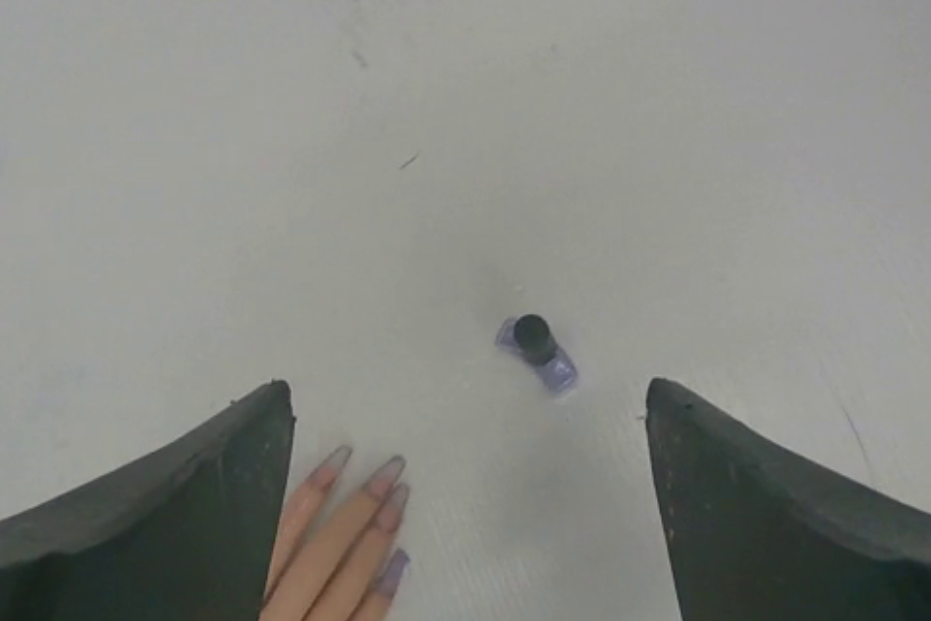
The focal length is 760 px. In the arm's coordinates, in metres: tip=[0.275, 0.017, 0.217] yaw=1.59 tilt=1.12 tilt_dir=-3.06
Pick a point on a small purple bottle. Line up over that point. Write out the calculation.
Small purple bottle: pixel (526, 336)
Spot straight below the gripper: (534, 448)
Gap right in the image ≈ 0.001 m
Gap up in the image ≈ 0.042 m
Image right, in the arm's axes = (cos(yaw), sin(yaw)) = (cos(1.59), sin(1.59)) = (-0.019, 1.000)
Image up, in the arm's axes = (-sin(yaw), cos(yaw)) = (-1.000, -0.019)
Move = gap right · image right + gap up · image up = 0.001 · (-0.019, 1.000) + 0.042 · (-1.000, -0.019) = (-0.042, 0.000) m
Goal = tip + move = (0.275, 0.017) + (-0.042, 0.000) = (0.233, 0.017) m
Distance to move = √((-0.042)² + 0.000²) = 0.042 m
Lined up already (within 0.02 m)? 0.042 ≥ 0.02, so no
